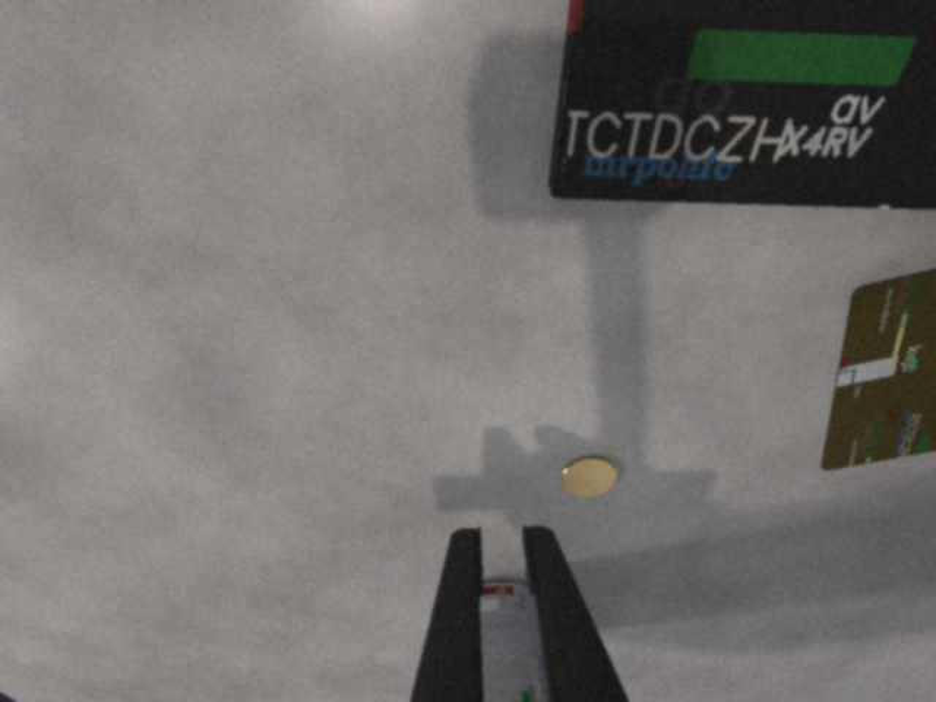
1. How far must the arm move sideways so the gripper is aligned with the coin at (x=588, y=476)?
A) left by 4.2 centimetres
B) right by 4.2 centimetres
B
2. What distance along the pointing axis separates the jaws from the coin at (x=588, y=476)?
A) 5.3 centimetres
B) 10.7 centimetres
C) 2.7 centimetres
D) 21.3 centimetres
A
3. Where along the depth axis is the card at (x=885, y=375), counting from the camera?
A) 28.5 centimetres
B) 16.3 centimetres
B
